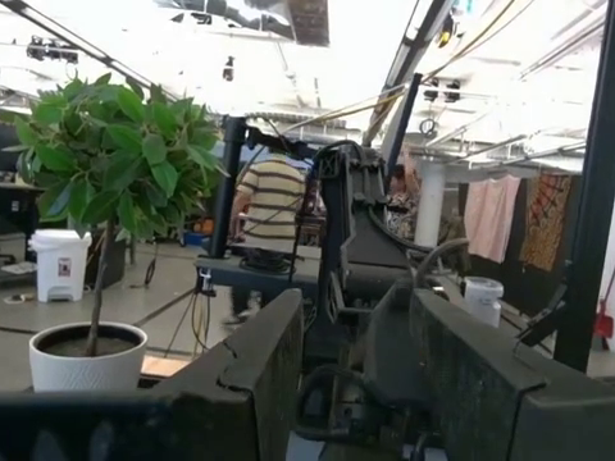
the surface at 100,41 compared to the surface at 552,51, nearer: the surface at 552,51
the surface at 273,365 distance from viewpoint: 0.2 ft
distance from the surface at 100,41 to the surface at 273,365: 17.3 ft
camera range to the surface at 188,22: 14.0 ft
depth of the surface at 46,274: 12.1 ft
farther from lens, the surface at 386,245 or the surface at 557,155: the surface at 557,155
